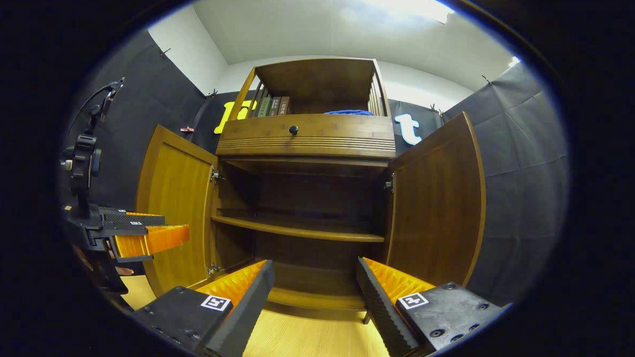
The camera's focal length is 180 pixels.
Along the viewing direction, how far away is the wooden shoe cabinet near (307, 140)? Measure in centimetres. Approximately 45.7 centimetres.
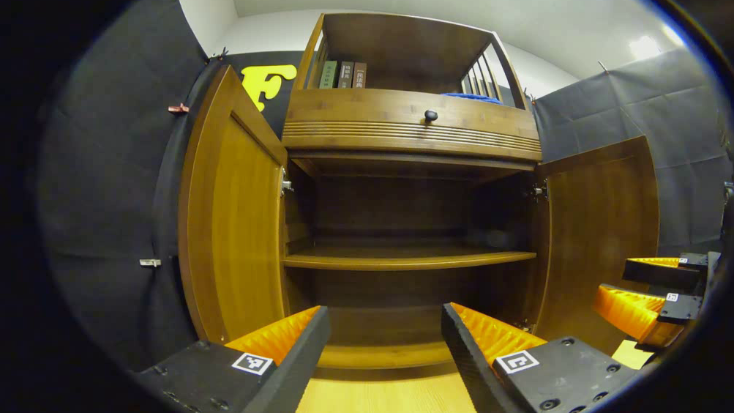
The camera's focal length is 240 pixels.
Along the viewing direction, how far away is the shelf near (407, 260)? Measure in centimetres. Approximately 44.2 centimetres.
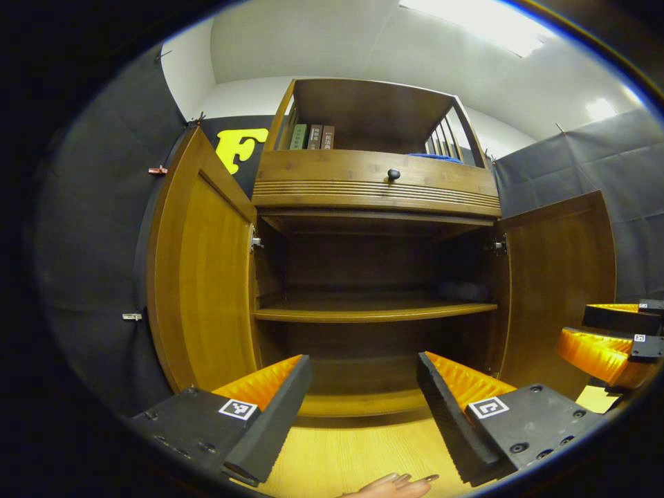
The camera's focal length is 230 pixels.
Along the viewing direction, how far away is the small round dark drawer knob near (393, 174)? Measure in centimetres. Approximately 41.6 centimetres.
